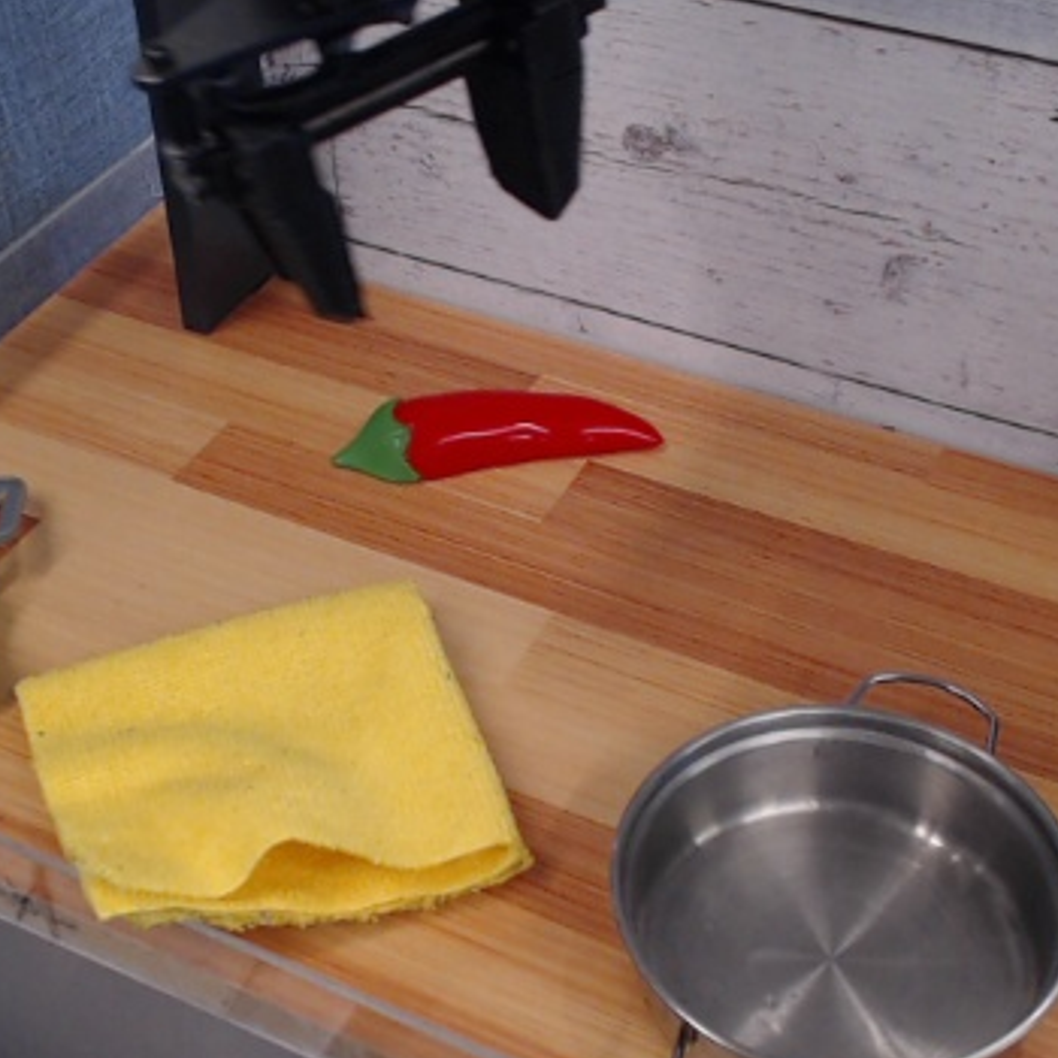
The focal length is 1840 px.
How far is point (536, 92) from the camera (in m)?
0.387
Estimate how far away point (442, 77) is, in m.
0.383
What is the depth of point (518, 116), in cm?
40.1
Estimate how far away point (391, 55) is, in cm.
37.6
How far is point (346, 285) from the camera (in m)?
0.388
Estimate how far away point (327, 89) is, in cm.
37.1
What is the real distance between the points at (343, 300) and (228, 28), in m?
0.060
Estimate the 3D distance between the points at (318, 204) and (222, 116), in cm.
2.6
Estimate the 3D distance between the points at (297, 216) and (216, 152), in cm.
2.0
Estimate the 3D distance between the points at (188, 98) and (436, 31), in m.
0.056
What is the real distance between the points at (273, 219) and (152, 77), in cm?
3.6
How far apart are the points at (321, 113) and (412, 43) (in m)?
0.025
